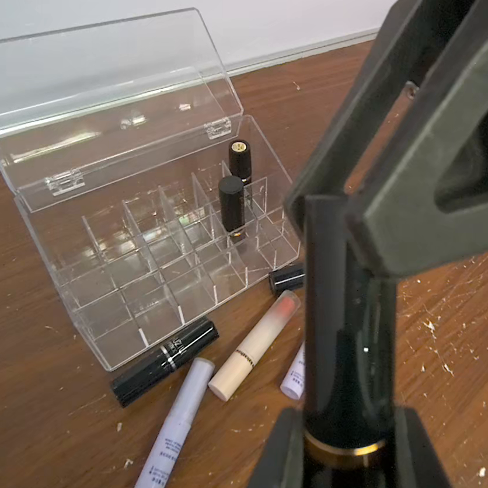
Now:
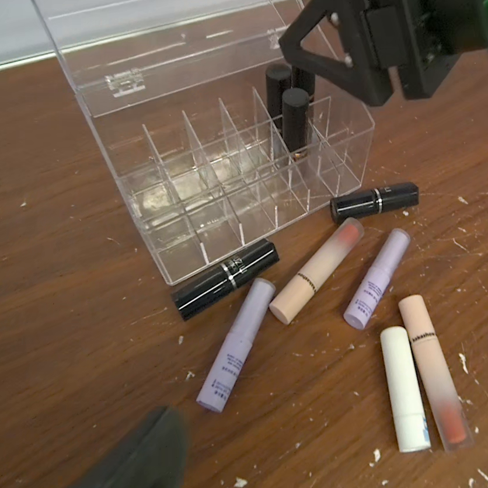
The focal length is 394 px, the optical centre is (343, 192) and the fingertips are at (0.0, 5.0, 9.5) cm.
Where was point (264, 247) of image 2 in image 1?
[203, 326]
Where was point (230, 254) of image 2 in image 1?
[170, 335]
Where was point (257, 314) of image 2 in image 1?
[196, 394]
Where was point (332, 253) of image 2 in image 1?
[269, 326]
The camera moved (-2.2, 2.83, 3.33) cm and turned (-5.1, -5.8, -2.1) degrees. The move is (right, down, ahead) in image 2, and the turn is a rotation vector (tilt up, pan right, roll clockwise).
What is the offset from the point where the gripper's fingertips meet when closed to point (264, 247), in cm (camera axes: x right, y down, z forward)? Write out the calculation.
In image 1: (203, 326)
Lens distortion: small, but non-square pixels can throw off triangulation
Depth by eye ≈ 29.4 cm
Right of the camera ≈ -5.9 cm
Down from the camera ≈ 3.9 cm
Offset = (right, down, depth) - fingertips = (-5.9, 3.9, 29.4) - (0.0, 5.0, 9.5) = (-5.9, -1.1, 19.9) cm
If I closed now, would that point be between the fingertips? no
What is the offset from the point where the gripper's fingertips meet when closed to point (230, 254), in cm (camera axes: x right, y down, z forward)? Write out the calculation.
In image 1: (170, 335)
Lens distortion: small, but non-square pixels can throw off triangulation
Depth by eye ≈ 30.6 cm
Right of the camera ≈ -8.7 cm
Down from the camera ≈ 4.5 cm
Offset = (right, down, depth) - fingertips = (-8.7, 4.5, 30.6) - (0.0, 5.0, 9.5) = (-8.7, -0.5, 21.1) cm
If I closed now, would that point be between the fingertips? no
